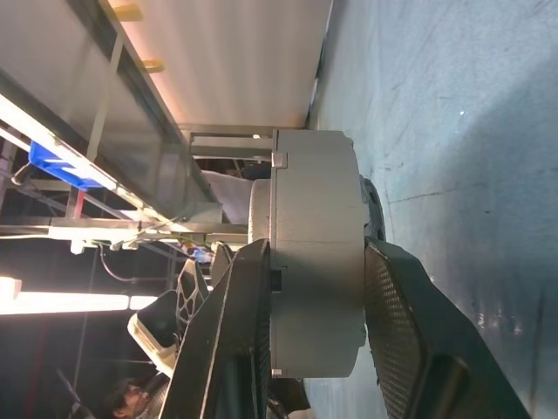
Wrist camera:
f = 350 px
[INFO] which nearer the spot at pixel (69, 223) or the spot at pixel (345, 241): The spot at pixel (345, 241).
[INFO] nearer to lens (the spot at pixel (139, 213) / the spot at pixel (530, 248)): The spot at pixel (530, 248).
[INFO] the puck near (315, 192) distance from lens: 9.6 centimetres.
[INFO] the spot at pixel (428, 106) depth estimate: 18.4 centimetres.
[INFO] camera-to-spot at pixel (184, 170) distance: 101.5 centimetres.
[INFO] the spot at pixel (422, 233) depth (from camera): 18.3 centimetres.
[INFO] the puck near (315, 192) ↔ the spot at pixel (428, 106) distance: 12.4 centimetres.
